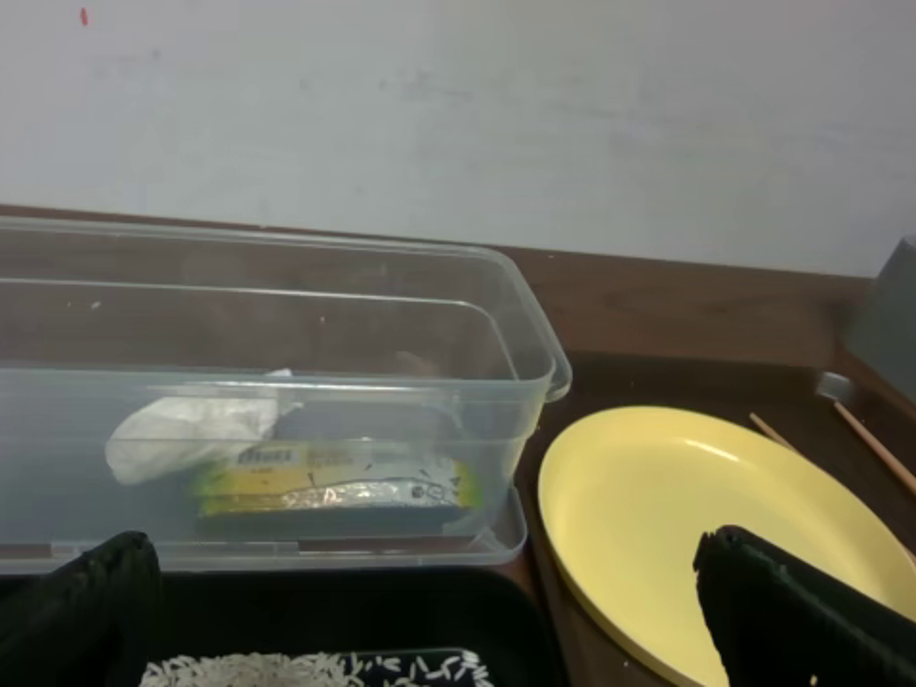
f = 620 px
Centering the tool tip on the yellow plate at pixel (657, 474) calls for a sideways translation of 134 mm to the right.
In camera coordinates, the yellow plate at pixel (657, 474) has a depth of 357 mm.
